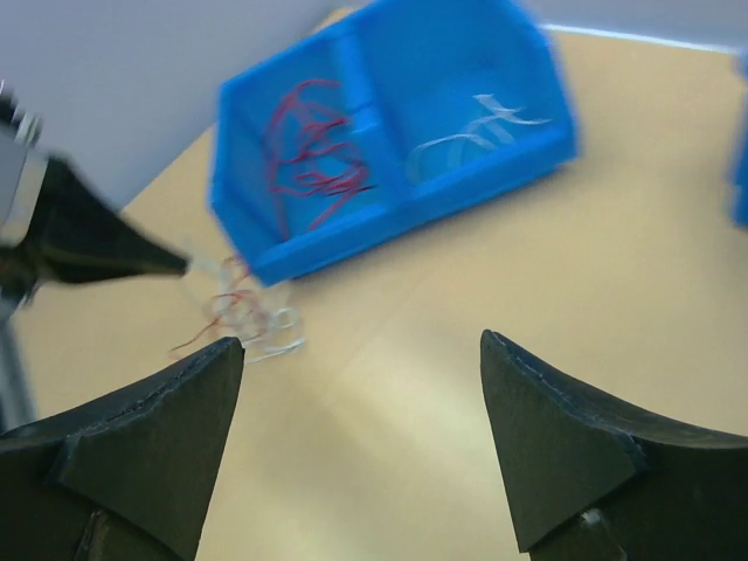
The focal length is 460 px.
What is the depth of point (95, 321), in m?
0.564
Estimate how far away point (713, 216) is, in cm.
32.9
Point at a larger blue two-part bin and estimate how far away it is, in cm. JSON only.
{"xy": [411, 63], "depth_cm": 52.0}
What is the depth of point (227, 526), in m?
0.353
